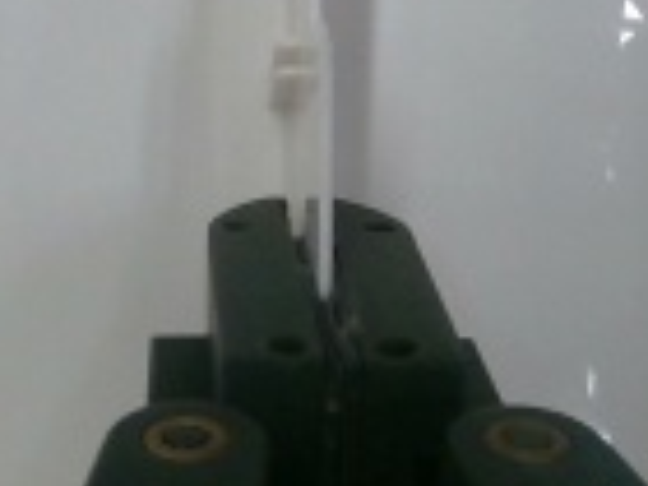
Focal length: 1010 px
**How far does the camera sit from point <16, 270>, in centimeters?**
about 17.0 centimeters

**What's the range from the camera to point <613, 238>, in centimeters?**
about 18.5 centimeters

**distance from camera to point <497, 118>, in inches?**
about 7.3 inches

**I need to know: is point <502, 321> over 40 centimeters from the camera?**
no

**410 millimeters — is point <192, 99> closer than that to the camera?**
yes

